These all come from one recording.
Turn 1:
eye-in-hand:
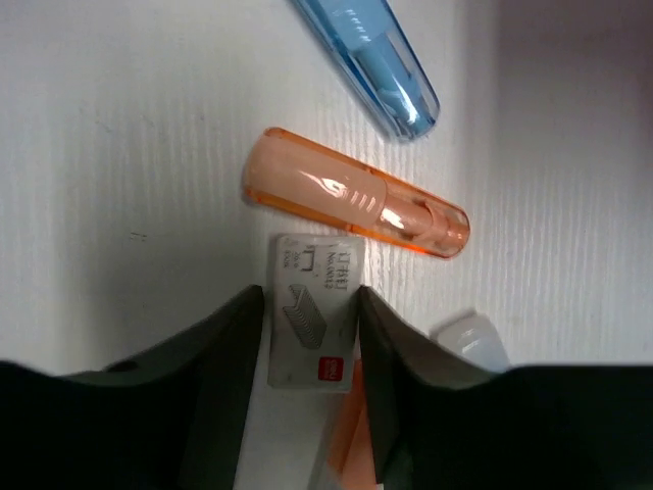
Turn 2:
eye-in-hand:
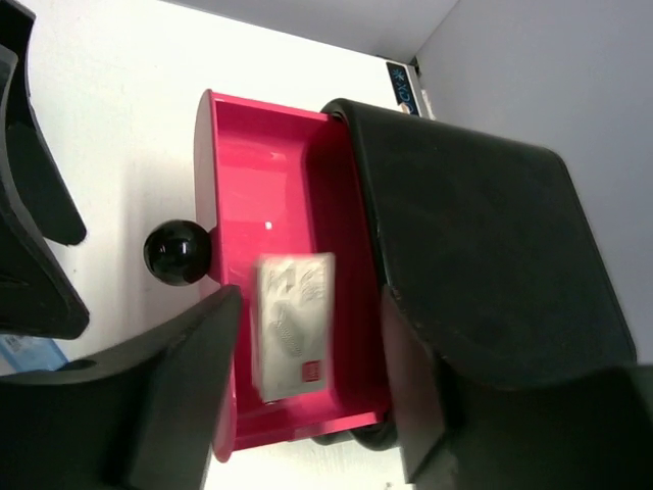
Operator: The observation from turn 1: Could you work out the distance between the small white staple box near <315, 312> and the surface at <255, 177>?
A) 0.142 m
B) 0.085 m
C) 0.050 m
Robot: C) 0.050 m
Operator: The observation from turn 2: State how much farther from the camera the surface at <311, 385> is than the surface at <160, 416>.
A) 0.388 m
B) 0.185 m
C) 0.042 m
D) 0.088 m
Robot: D) 0.088 m
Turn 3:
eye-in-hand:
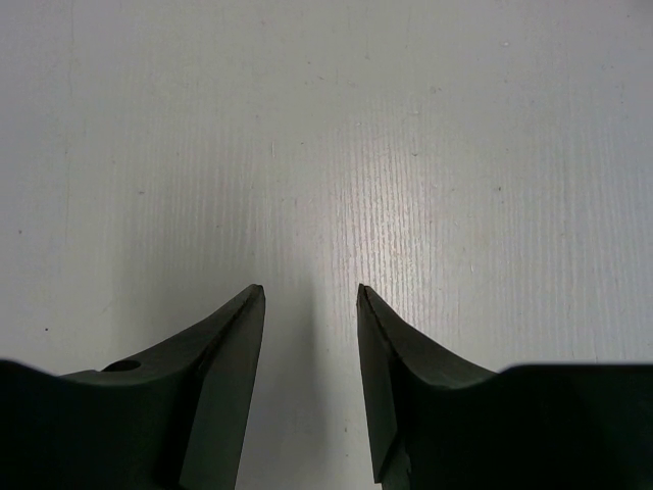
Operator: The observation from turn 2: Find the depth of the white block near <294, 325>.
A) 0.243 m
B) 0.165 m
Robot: B) 0.165 m
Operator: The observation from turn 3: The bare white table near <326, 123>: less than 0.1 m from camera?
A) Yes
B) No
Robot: B) No
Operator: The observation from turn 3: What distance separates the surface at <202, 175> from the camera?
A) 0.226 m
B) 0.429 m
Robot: A) 0.226 m
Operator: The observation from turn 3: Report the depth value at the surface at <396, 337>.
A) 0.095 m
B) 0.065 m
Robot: A) 0.095 m
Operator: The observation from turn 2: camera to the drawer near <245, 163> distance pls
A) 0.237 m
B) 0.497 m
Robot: A) 0.237 m
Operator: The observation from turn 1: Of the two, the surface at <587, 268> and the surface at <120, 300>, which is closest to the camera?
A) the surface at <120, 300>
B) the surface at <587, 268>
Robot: A) the surface at <120, 300>
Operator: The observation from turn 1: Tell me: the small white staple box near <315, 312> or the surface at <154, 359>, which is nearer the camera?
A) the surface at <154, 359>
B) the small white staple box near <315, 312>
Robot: A) the surface at <154, 359>
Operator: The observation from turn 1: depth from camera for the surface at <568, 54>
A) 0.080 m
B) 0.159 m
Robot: B) 0.159 m
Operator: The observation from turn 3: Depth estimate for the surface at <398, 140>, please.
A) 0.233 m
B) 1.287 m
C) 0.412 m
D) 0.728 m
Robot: A) 0.233 m
